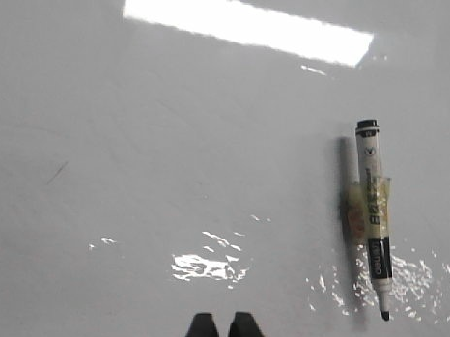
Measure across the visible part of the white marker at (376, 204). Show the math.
Real size ~ 13.2 cm
Endpoints: (368, 119), (388, 318)
Size in pixels = sqrt((388 - 368)**2 + (318 - 119)**2) = 200 px
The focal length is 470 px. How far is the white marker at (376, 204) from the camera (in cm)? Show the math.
Depth = focal length * real size / size in pixels = 470 * 13.2 / 200 = 31.0 cm
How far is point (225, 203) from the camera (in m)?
0.308
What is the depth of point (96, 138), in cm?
28.2
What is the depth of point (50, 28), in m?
0.274
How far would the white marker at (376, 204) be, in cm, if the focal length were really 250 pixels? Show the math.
Depth = focal length * real size / size in pixels = 250 * 13.2 / 200 = 16.5 cm
